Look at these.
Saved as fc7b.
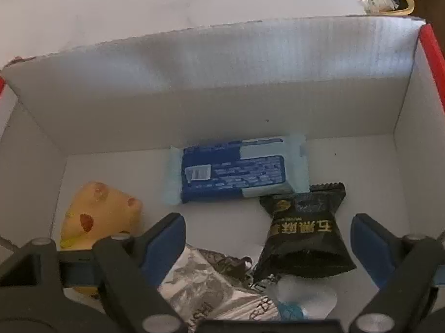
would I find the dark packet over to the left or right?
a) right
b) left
a)
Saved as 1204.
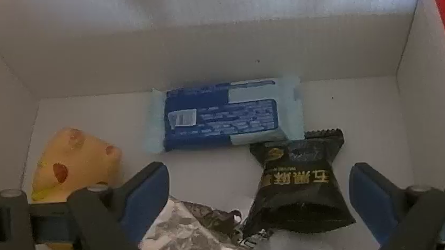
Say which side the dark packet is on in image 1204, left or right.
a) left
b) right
b)
